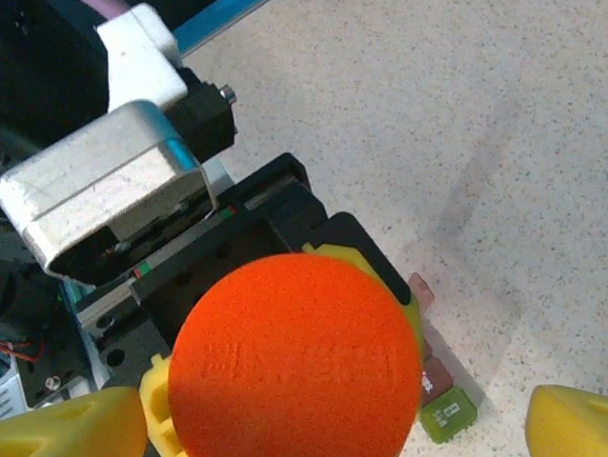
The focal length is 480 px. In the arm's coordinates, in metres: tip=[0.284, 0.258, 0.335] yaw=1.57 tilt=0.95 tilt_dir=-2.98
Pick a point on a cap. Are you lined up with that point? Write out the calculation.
Cap: pixel (291, 381)
Where the gripper would land if lowered straight down: (334, 410)
Gap right in the picture ~ -0.006 m
Gap up in the picture ~ 0.004 m
Picture right, in the arm's axes = (cos(yaw), sin(yaw)) = (cos(1.57), sin(1.57)) = (0.001, 1.000)
Picture up, in the arm's axes = (-sin(yaw), cos(yaw)) = (-1.000, 0.001)
Move = gap right * picture right + gap up * picture up = -0.006 * (0.001, 1.000) + 0.004 * (-1.000, 0.001) = (-0.004, -0.006) m
Target = tip + move = (0.284, 0.258) + (-0.004, -0.006) = (0.280, 0.252) m
Length of the move = sqrt((-0.004)**2 + (-0.006)**2) = 0.007 m
Lined up (within 0.02 m)? 0.007 < 0.02, so yes
